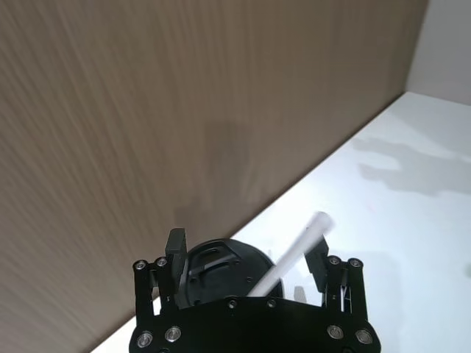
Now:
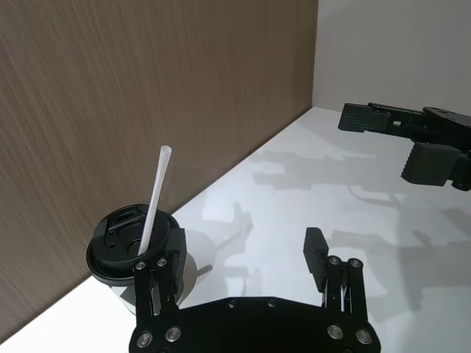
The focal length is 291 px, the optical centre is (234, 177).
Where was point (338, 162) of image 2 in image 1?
[450, 170]
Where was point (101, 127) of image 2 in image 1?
[178, 128]
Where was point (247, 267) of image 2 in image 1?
hidden
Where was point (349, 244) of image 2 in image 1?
out of view
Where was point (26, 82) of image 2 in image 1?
[91, 73]
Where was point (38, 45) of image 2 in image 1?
[108, 17]
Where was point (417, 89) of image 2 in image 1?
out of view
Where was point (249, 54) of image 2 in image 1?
[356, 27]
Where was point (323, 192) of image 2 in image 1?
[436, 212]
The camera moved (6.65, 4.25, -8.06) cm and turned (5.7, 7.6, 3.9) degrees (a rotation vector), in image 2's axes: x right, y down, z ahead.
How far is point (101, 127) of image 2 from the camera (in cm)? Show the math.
Same point in image 1: (178, 128)
Lens distortion: small
Corrected for the turn = (178, 128) rotated by (-5.7, -7.6, -3.9) degrees = (135, 162)
Parallax in y = 162 - 127 = 35 px
Pixels from centre = 162 - 177 = -15 px
Depth = (focal length * move down - pixels from centre * move ahead) / parallax = (291 * 4.25 - (-15) * (-8.06)) / 35 = (1236.75 - 120.9) / 35 = 1115.85 / 35 = 31.9 cm
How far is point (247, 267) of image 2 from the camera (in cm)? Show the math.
Same point in image 1: hidden, so can't triangulate
Depth by eye ≈ 35.9 cm
